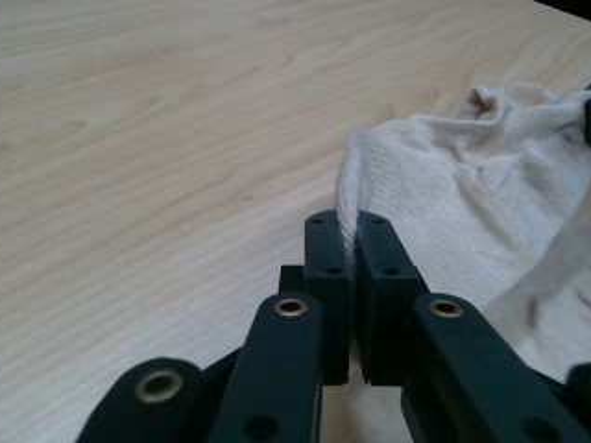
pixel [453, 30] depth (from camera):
39.1 centimetres
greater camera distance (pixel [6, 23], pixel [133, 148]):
Pixel [6, 23]
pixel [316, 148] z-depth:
24.9 centimetres
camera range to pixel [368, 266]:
8.0 centimetres
